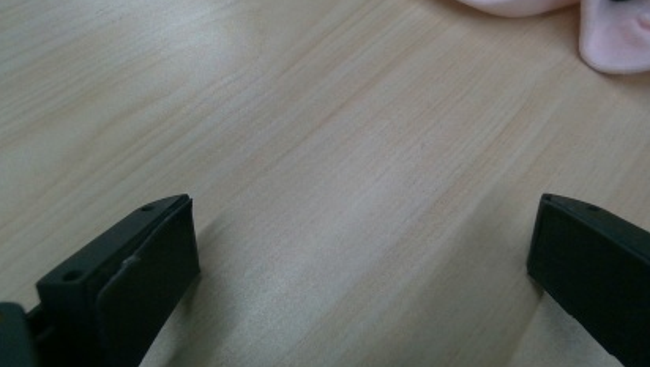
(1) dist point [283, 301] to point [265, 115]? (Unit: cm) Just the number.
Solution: 6
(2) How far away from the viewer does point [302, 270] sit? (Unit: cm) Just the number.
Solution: 10
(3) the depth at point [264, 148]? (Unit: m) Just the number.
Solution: 0.12
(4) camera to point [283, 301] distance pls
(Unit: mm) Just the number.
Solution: 94
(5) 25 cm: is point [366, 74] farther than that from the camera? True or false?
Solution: False.
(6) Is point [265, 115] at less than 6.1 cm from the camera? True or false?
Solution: False.
